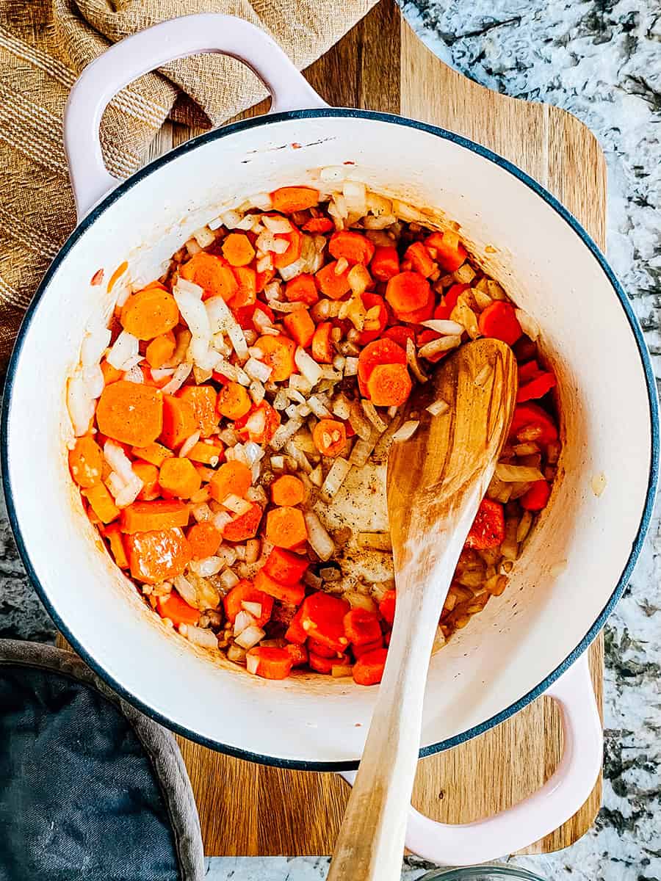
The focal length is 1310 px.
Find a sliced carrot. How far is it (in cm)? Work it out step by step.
Position in the image: (131, 412)
Edge pixels: (98, 398), (162, 428)
Size in pixels = sqrt((162 - 98)^2 + (428 - 398)^2) = 71 px
Physical size ≈ 3.1 cm
Distance from the camera = focal length * physical size / size in pixels = 1310 * 3.1 / 71 = 57.2 cm
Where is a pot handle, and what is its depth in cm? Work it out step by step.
Position in the image: (154, 58)
Edge pixels: (64, 131), (270, 39)
Size in pixels = sqrt((270 - 64)^2 + (131 - 39)^2) = 226 px
Physical size ≈ 8.4 cm
Distance from the camera = focal length * physical size / size in pixels = 1310 * 8.4 / 226 = 48.7 cm
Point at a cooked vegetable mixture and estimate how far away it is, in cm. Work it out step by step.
Position in the image: (294, 426)
Edge pixels: (208, 647), (374, 193)
Size in pixels = sqrt((374 - 208)^2 + (647 - 193)^2) = 483 px
Physical size ≈ 21.9 cm
Distance from the camera = focal length * physical size / size in pixels = 1310 * 21.9 / 483 = 59.4 cm
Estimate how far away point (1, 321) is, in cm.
59.3
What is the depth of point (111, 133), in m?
0.58
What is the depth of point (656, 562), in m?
0.65
